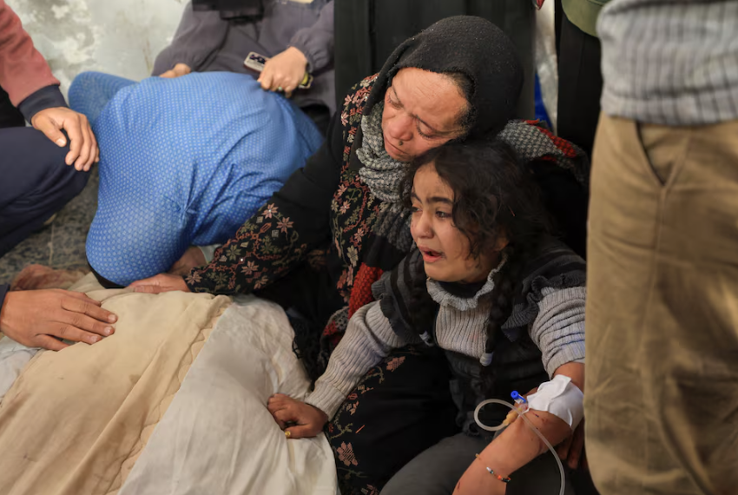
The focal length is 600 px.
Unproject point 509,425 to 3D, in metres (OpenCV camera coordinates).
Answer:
(0.21, 0.26, 0.89)

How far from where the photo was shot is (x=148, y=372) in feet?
3.49

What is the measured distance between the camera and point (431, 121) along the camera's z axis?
100cm

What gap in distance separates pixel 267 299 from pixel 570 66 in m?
0.83

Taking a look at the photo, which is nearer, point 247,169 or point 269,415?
point 269,415

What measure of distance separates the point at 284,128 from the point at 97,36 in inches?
38.4

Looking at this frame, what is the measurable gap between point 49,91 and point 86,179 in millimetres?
229

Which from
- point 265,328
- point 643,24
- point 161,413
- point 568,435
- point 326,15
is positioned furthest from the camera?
point 326,15

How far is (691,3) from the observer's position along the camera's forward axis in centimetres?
39

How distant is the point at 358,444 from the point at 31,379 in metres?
0.59

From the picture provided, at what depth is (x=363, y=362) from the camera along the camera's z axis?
3.88 ft

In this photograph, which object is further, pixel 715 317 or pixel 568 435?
pixel 568 435

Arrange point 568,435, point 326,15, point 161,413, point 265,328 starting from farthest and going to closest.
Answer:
point 326,15, point 265,328, point 161,413, point 568,435

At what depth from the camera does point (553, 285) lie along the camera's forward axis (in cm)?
92

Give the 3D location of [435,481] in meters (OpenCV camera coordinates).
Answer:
(0.11, 0.39, 0.99)

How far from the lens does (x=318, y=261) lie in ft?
4.72

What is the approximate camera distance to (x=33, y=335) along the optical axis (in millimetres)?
1141

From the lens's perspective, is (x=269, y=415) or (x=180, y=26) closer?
(x=269, y=415)

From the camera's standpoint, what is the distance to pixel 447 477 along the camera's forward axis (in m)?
1.00

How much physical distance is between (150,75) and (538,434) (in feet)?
5.72

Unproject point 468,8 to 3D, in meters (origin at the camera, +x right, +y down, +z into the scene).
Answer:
(0.22, -0.54, 1.34)

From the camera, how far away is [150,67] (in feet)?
6.63

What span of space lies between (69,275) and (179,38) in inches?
31.1
